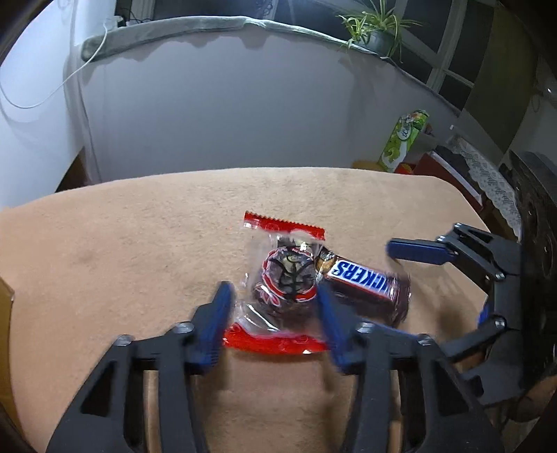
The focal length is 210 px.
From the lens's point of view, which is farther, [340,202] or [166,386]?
[340,202]

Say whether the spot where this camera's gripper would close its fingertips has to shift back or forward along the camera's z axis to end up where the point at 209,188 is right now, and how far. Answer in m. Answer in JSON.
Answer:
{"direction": "forward", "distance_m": 0.045}

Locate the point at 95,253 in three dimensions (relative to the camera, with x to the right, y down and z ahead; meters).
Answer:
(-0.129, 0.015, 0.114)

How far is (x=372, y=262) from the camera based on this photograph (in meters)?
0.159

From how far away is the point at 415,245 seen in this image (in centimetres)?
14.4

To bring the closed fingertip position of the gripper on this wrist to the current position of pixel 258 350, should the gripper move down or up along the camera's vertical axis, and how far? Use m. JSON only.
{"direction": "down", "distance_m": 0.021}

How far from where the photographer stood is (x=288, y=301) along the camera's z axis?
0.101 m

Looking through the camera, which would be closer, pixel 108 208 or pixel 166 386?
pixel 166 386

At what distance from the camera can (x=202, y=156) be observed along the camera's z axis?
0.587m

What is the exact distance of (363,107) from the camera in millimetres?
603

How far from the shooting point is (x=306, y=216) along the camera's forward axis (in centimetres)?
17.6

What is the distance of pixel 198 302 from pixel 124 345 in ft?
0.186

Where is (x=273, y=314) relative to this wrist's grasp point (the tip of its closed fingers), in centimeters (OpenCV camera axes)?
(0.0, 0.5, -3.0)

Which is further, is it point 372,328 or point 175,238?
point 175,238

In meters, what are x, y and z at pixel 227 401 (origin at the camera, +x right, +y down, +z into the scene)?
(-0.024, 0.086, 0.082)

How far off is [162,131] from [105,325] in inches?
21.80

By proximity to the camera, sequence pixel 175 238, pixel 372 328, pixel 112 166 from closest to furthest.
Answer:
pixel 372 328, pixel 175 238, pixel 112 166

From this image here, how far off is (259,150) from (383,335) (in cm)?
64.1

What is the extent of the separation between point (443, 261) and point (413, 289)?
3.7 cm

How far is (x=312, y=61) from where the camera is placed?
44.5 cm

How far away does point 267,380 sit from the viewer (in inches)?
3.72

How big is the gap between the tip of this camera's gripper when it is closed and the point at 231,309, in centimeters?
3.6

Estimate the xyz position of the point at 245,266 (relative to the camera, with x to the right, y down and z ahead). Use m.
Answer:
(-0.018, 0.021, 0.136)

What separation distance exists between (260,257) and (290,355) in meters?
0.060

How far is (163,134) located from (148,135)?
44 mm

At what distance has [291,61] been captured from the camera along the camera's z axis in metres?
0.434

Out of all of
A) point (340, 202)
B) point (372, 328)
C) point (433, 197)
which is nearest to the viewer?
point (372, 328)
